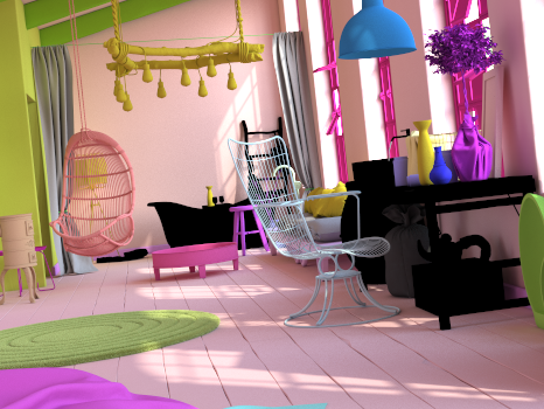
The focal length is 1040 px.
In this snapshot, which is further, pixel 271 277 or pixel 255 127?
pixel 255 127

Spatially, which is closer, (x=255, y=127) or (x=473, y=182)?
(x=473, y=182)

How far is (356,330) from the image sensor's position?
6.16 m

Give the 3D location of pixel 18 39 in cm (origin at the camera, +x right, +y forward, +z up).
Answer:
(-272, 1134, 178)

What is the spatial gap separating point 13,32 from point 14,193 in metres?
1.73

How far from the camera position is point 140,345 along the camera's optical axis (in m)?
6.28

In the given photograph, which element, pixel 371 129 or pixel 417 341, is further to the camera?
pixel 371 129

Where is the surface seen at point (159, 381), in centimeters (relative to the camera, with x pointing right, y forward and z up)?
(-56, 530, -89)

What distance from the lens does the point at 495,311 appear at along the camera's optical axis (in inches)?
246

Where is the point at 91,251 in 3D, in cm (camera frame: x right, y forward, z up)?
(-184, 1083, -48)

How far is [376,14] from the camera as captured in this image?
6.63 m

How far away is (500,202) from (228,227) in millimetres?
7986

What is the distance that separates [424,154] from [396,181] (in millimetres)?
935

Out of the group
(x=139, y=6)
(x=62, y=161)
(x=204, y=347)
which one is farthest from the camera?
(x=139, y=6)

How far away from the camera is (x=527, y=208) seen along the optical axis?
5586mm

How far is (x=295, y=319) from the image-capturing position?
22.6 feet

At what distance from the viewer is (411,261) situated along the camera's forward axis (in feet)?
23.8

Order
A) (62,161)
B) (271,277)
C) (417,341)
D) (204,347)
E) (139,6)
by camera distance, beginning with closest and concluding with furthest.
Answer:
(417,341) < (204,347) < (271,277) < (62,161) < (139,6)

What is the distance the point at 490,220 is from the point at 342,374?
7.52 feet

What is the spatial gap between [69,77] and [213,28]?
9.18 feet

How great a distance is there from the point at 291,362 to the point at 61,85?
8.13 meters

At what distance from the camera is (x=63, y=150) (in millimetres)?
12723

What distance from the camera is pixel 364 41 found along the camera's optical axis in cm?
658
